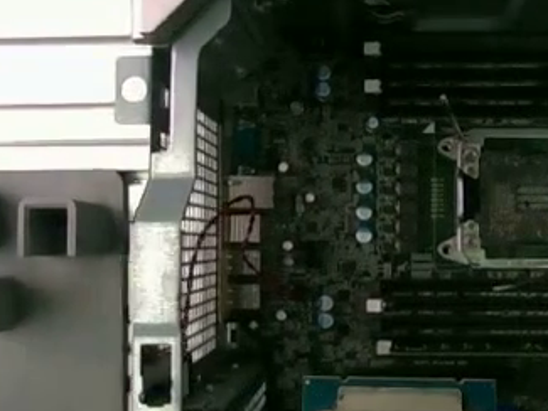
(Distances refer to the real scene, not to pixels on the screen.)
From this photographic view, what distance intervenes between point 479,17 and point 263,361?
215 mm

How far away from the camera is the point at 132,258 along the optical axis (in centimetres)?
22.2

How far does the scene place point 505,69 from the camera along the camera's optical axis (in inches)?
13.91

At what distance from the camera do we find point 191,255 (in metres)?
0.266

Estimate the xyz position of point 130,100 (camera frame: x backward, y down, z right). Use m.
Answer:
(-0.242, -0.037, -0.049)

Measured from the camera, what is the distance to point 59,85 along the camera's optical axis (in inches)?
16.20

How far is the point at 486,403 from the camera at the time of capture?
153mm

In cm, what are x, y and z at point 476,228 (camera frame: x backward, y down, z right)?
(-35.0, 1.2, 10.9)

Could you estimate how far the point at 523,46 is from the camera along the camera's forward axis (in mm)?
353

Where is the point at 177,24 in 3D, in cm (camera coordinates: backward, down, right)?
(-23.7, -6.2, -3.2)

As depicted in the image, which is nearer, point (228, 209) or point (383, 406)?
point (383, 406)

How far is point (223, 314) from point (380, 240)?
0.092 m

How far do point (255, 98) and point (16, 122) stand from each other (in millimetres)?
153

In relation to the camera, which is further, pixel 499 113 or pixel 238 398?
pixel 499 113

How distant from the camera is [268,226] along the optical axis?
1.182ft

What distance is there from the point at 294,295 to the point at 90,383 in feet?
0.427

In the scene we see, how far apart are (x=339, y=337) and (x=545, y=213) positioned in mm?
130

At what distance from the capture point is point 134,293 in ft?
0.726

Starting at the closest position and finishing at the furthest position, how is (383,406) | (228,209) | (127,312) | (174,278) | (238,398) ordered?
(383,406)
(174,278)
(238,398)
(228,209)
(127,312)

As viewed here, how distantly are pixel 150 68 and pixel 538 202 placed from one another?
21.8 centimetres

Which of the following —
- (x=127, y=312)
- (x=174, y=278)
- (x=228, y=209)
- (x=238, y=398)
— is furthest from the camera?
(x=127, y=312)

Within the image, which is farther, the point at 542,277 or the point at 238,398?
the point at 542,277

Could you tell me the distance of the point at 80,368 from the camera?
0.394 meters
